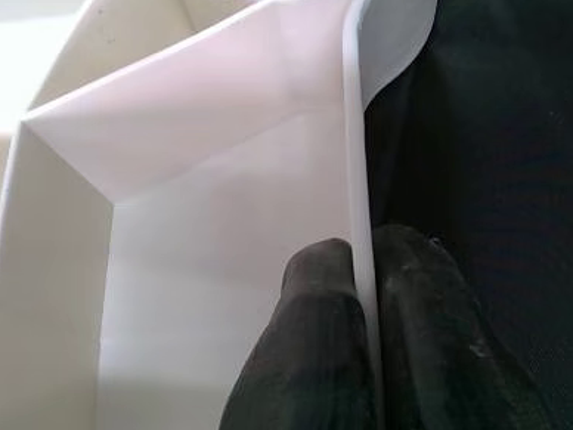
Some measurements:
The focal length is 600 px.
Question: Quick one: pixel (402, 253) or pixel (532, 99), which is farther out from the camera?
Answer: Pixel (532, 99) is the more distant one.

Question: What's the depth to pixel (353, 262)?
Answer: Roughly 3.1 inches from the viewpoint.

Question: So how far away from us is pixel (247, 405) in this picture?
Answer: Around 2.5 inches.

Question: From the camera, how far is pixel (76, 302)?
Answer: 5.2 inches or so.

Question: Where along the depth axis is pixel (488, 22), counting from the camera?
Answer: Close to 5.3 inches.

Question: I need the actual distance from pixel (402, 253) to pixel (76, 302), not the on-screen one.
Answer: 3.2 inches or so.

